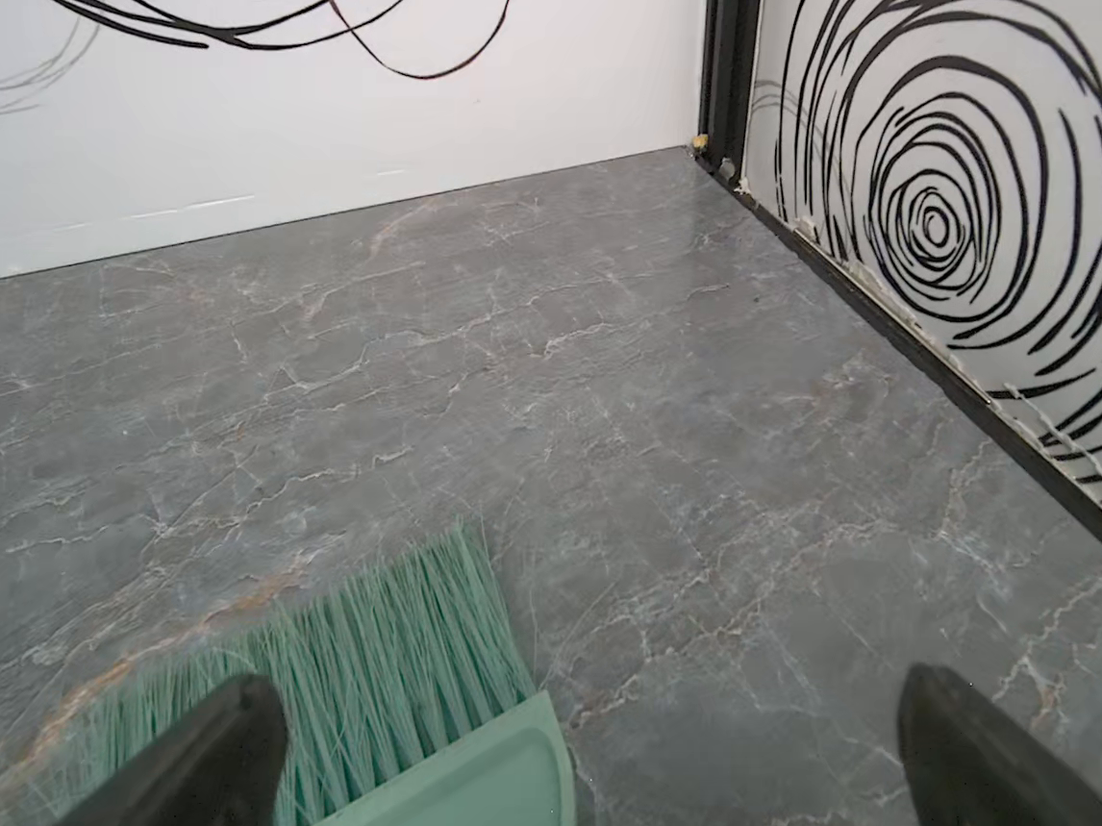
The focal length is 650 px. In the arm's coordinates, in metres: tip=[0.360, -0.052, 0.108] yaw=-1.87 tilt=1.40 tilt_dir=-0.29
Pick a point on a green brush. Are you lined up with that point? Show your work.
Green brush: pixel (425, 803)
Going straight down, the gripper lands: below the image
Gap right in the image ≈ -0.048 m
Gap up in the image ≈ 0.025 m
Image right, in the arm's axes = (cos(yaw), sin(yaw)) = (cos(-1.87), sin(-1.87)) = (-0.295, -0.956)
Image up, in the arm's axes = (-sin(yaw), cos(yaw)) = (0.956, -0.295)
Move = gap right × image right + gap up × image up = -0.048 × (-0.295, -0.956) + 0.025 × (0.956, -0.295) = (0.038, 0.039) m
Goal = tip + move = (0.360, -0.052) + (0.038, 0.039) = (0.398, -0.013) m
Length of the move = √(0.038² + 0.039²) = 0.054 m
Lined up (within 0.02 m)? 0.054 ≥ 0.02, so no
